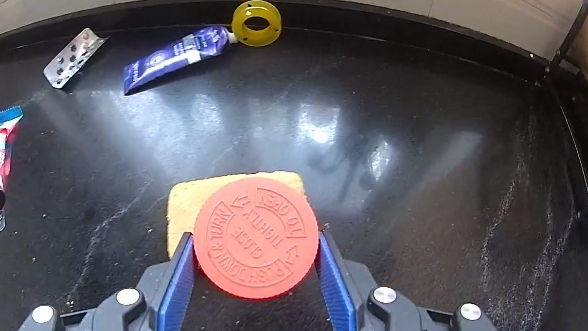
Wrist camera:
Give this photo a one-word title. Grasp
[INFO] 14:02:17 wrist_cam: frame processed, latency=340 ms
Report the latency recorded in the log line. 340 ms
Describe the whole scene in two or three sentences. A gripper with blue-lined fingers holds a round red lid with raised lettering above a tan, sponge-like block on a shiny black surface. Farther back are a blister pack, a purple-blue tube and a yellow ring, with part of a colorful packet at the left edge. Light reflects off the dark surface.
I'd like to know the width of the red cap located at x=256, y=236. 1.9 inches
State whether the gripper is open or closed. Closed around a lid
